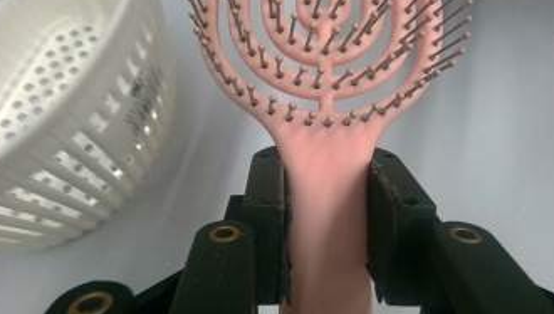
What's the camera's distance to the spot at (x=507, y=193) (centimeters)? The camera is 21.7 centimeters from the spot at (x=507, y=193).
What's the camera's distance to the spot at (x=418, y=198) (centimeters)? The camera is 6.9 centimeters from the spot at (x=418, y=198).
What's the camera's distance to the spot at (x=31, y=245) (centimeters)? The camera is 16.9 centimeters from the spot at (x=31, y=245).
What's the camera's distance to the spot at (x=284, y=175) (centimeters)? The camera is 8.5 centimeters from the spot at (x=284, y=175).
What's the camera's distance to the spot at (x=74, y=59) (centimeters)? The camera is 22.0 centimeters from the spot at (x=74, y=59).
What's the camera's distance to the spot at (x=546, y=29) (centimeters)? The camera is 26.3 centimeters from the spot at (x=546, y=29).
